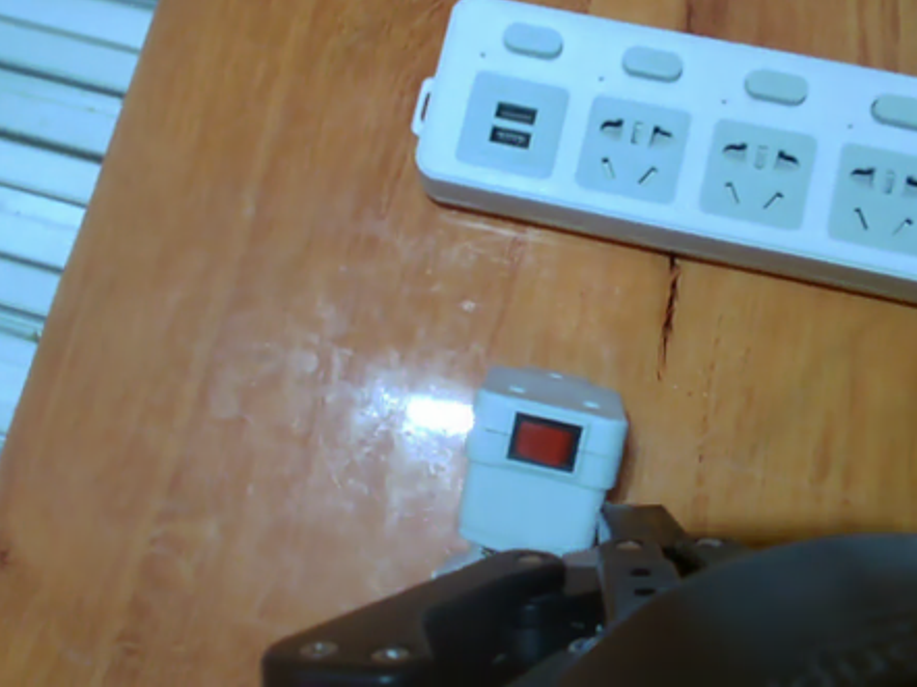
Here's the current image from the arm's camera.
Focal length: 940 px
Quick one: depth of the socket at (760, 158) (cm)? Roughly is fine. 31 centimetres.
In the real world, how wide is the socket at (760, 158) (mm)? 33 millimetres or so.
